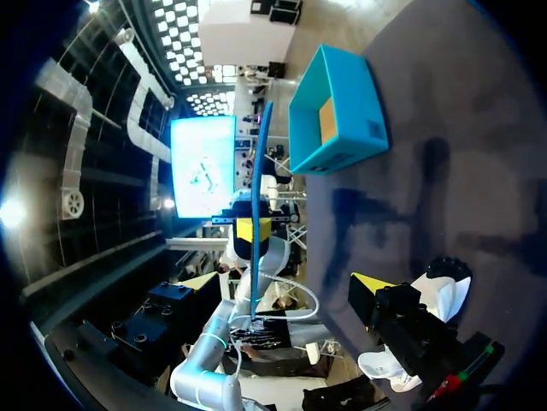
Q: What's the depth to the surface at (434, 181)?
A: 0.23 m, roughly.
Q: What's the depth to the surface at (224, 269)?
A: 3.40 m, roughly.
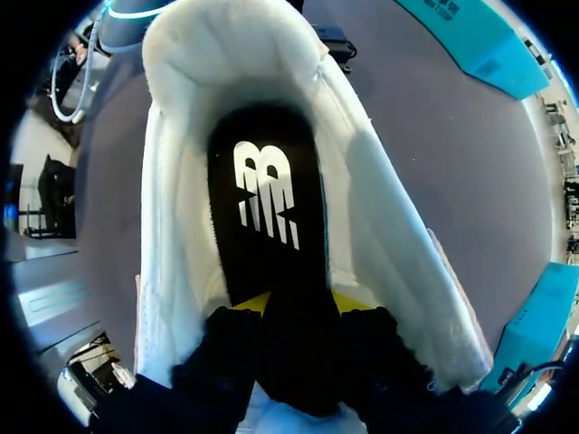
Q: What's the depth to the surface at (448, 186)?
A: 0.13 m, roughly.
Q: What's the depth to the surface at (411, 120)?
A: 0.13 m, roughly.
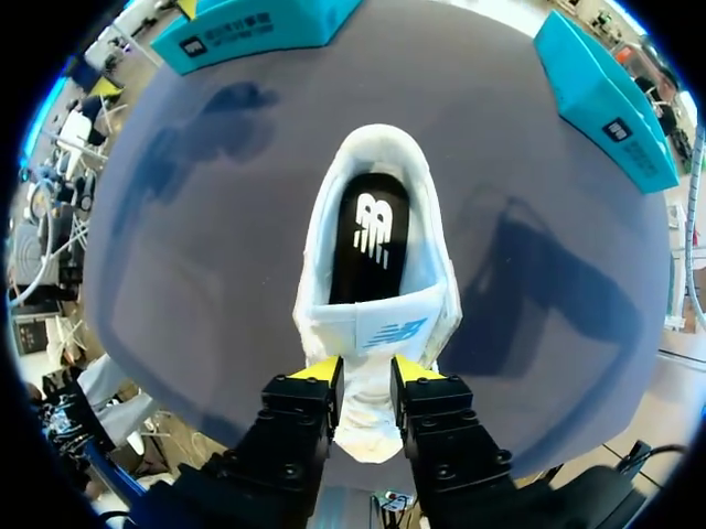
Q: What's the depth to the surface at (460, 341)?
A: 0.23 m, roughly.
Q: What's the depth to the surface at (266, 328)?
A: 0.23 m, roughly.
